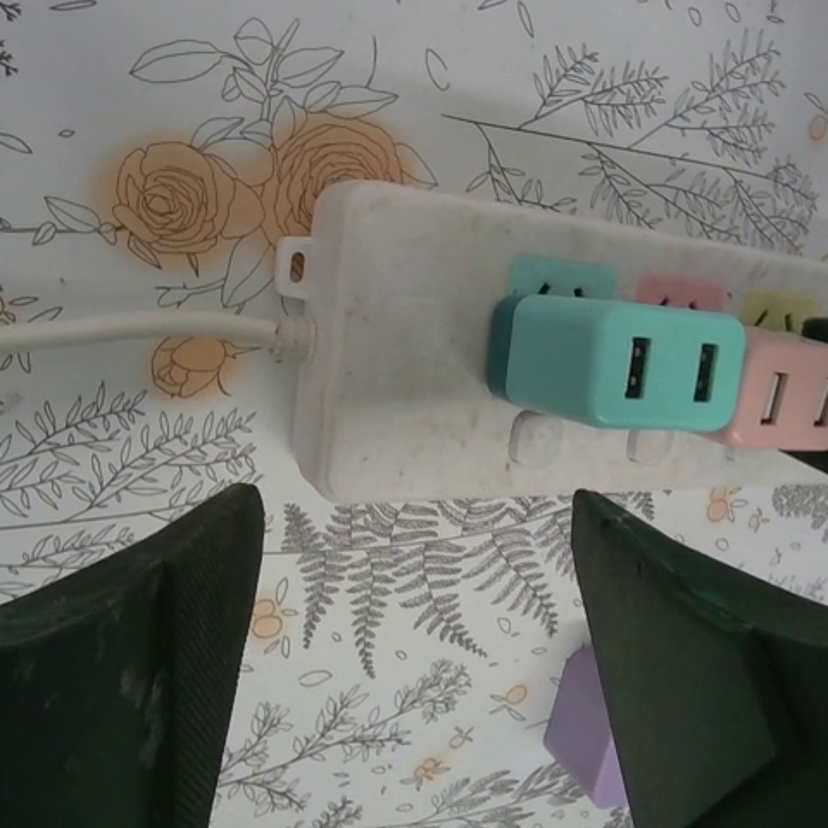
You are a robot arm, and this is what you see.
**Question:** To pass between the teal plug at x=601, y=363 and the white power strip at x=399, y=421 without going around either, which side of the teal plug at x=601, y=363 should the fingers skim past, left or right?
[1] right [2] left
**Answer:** 2

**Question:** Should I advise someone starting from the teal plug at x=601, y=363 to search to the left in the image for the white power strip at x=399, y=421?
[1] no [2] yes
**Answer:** 2

